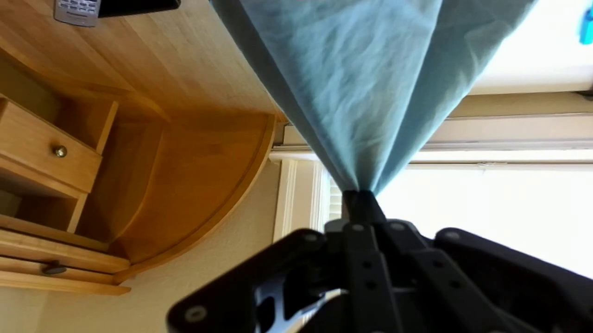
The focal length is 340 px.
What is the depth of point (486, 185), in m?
0.755
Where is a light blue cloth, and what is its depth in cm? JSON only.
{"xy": [381, 59], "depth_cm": 14.3}
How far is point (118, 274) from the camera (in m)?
0.731
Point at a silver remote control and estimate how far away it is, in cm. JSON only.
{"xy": [75, 16], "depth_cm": 47.3}
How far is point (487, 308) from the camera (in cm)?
7.7
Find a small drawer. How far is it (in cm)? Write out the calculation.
Location: (31, 140)
Opposite edges: (32, 168), (55, 127)
Size in the image = √((55 - 32)² + (168 - 127)²) = 47 px
Real size ≈ 8.2 cm
Distance = focal length · real size / size in the image = 340 · 8.2 / 47 = 59.3 cm
